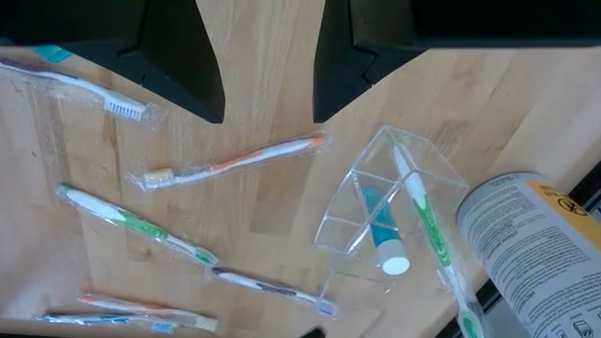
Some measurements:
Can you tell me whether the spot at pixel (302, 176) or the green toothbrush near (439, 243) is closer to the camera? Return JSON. {"value": "green toothbrush near (439, 243)"}
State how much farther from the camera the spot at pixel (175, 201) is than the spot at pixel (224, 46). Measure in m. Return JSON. {"value_m": 0.085}
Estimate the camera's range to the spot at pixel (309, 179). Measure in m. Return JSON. {"value_m": 0.319}
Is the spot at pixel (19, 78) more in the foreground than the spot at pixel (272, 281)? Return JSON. {"value": true}
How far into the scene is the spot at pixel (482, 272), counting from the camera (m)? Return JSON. {"value_m": 0.421}
